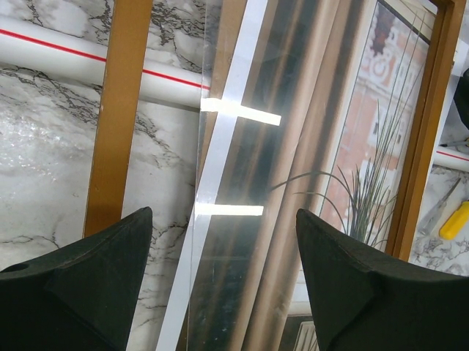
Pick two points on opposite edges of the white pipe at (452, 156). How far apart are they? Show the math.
Actual span ≈ 2.4 cm
Endpoints: (450, 167), (454, 150)
Apparent span = sqrt((454 - 450)^2 + (167 - 150)^2) = 17 px
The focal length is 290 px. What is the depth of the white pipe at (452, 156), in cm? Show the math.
Depth = focal length * actual span / apparent span = 290 * 2.4 / 17 = 40.9 cm
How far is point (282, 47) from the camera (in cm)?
23.4
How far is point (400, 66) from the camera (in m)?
0.302
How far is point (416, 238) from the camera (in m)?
0.401
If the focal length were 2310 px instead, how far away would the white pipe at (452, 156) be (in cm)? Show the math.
Depth = focal length * actual span / apparent span = 2310 * 2.4 / 17 = 326.1 cm
